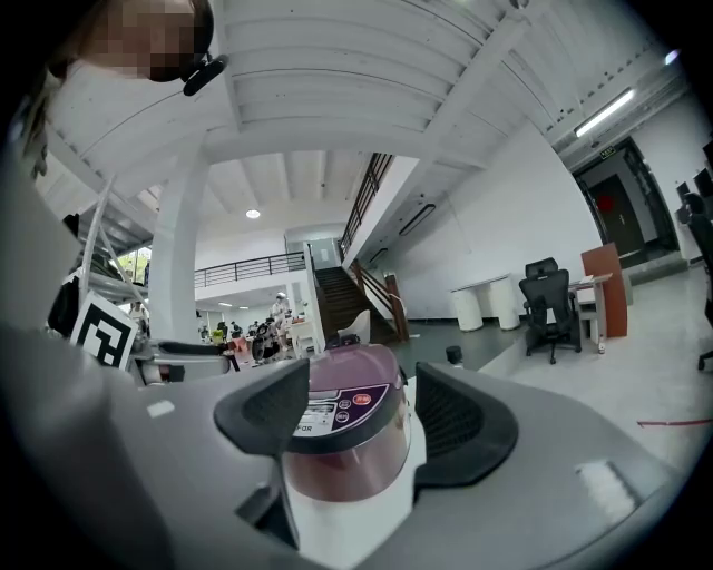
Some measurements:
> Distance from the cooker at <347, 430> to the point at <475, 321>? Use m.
approx. 2.95 m
